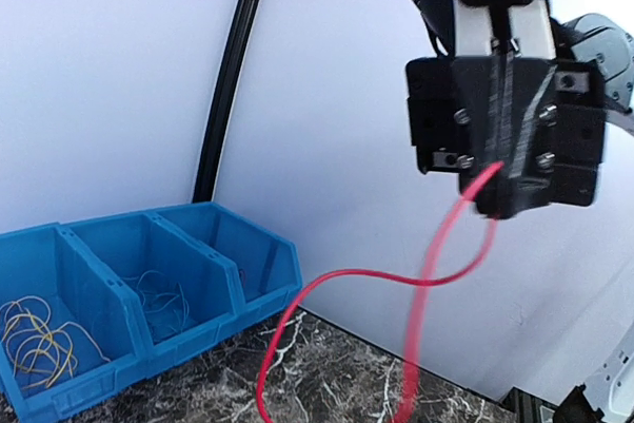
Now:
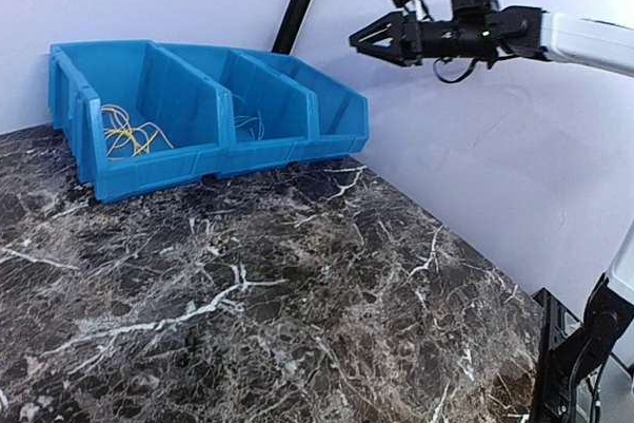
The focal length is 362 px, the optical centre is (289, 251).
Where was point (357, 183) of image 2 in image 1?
[297, 339]
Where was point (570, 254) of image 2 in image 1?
[535, 350]
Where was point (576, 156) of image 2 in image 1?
[525, 253]
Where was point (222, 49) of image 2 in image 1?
[135, 215]
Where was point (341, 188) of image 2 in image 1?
[280, 352]
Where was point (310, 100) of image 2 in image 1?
[229, 274]
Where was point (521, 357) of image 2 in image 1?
out of view
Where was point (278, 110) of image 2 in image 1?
[200, 283]
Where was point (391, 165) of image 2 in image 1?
[332, 301]
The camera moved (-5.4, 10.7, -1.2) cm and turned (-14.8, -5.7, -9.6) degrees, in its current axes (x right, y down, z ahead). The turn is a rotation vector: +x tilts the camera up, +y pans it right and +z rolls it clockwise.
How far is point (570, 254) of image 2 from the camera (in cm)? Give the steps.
Match in image 1: (535, 350)
Lens distortion: too large to triangulate
Estimated depth: about 51.6 cm
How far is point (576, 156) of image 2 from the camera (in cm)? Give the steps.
Match in image 1: (525, 253)
Lens distortion: too large to triangulate
Estimated depth: about 45.5 cm
